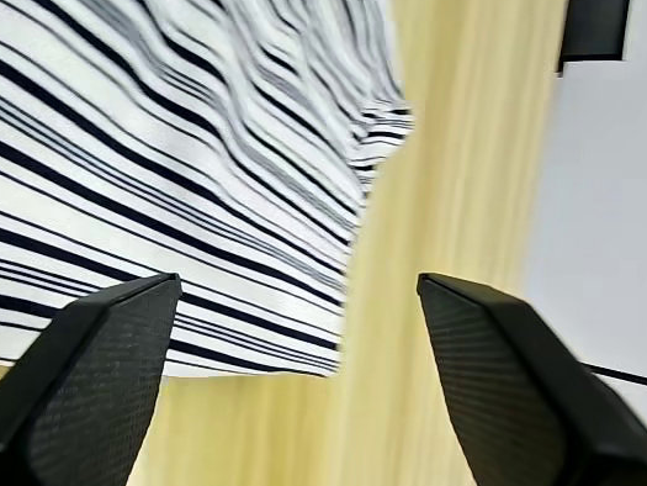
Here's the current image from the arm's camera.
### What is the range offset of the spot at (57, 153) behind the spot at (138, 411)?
Around 1.2 in.

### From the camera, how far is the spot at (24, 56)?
Around 3.9 in.

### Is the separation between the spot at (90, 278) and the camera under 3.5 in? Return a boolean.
False

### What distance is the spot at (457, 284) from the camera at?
Around 3.4 in.

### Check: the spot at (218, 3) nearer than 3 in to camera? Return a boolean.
False

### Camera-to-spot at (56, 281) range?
Around 4.3 in.

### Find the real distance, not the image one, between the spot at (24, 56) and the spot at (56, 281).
Around 2.5 in.

